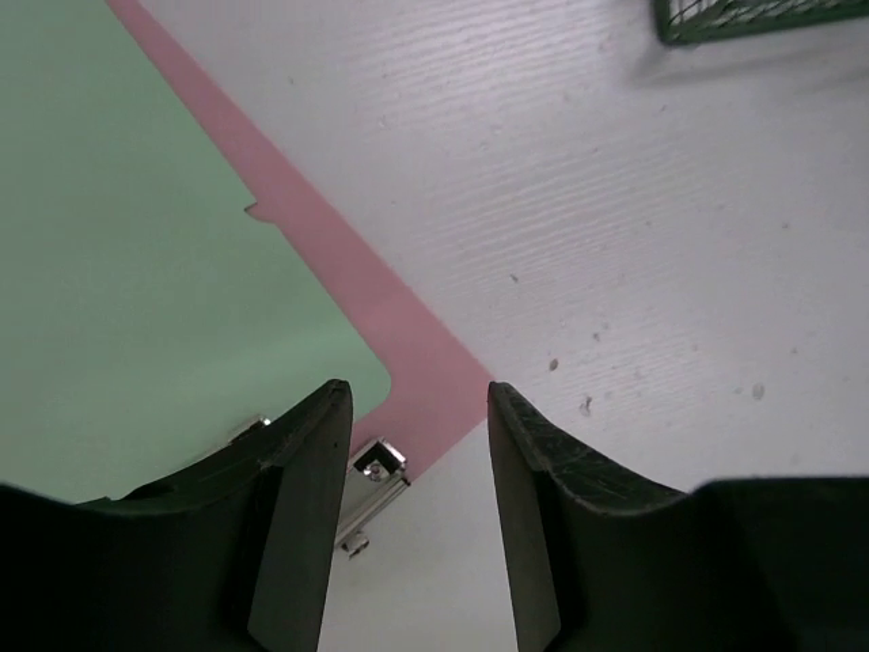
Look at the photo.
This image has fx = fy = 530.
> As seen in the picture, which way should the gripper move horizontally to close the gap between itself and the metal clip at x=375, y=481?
left
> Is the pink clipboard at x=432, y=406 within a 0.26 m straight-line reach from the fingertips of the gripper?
yes
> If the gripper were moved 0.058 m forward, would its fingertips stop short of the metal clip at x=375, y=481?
no
